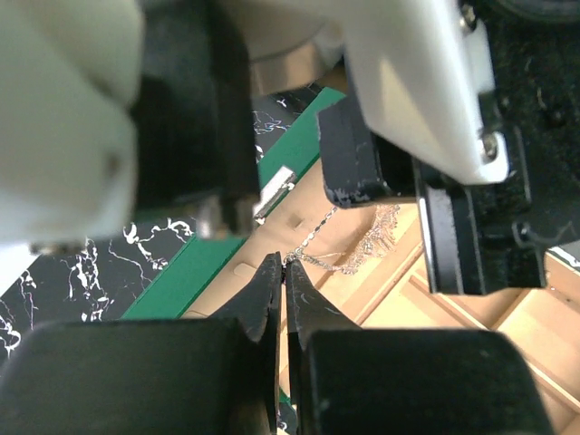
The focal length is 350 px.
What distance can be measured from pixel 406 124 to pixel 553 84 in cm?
3.3

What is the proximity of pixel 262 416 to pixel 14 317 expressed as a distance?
22.29 inches

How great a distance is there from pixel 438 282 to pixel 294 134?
127 millimetres

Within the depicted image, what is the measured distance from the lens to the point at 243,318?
3.16 inches

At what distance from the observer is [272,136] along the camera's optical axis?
0.446 metres

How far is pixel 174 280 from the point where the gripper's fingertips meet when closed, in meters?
0.057

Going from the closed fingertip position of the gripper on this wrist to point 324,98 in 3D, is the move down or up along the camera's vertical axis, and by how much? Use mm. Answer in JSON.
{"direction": "up", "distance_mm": 82}

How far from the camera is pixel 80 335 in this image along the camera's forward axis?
0.033 m

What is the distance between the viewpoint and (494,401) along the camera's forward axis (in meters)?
0.030

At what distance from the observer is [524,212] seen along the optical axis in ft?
0.180

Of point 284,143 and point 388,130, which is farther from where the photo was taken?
point 284,143

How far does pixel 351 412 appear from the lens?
2.9 centimetres

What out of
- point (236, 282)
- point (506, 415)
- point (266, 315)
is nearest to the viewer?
point (506, 415)

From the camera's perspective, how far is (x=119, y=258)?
1.505 feet

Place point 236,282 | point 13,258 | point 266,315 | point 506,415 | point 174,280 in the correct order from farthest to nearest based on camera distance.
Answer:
point 13,258, point 236,282, point 174,280, point 266,315, point 506,415

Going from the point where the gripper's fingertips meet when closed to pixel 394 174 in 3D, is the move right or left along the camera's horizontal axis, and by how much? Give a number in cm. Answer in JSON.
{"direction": "right", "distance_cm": 2.0}

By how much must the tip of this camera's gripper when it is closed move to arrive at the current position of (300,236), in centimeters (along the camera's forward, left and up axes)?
(7.3, -0.8, 1.0)

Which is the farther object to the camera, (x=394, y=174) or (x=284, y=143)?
(x=284, y=143)

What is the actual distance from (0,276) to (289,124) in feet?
1.530

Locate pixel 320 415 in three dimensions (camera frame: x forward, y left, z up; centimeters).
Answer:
(3.1, -0.3, -1.7)

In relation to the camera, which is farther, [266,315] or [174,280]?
[174,280]

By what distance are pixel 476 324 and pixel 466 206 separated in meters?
0.290

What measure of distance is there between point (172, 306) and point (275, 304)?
3.60 inches

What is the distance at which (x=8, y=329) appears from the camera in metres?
0.477

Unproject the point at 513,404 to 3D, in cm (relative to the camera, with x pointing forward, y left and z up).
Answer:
(3.0, -1.9, -1.6)

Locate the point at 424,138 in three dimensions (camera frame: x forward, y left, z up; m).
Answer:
(0.049, -0.019, 0.012)

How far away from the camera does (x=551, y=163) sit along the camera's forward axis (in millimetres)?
60
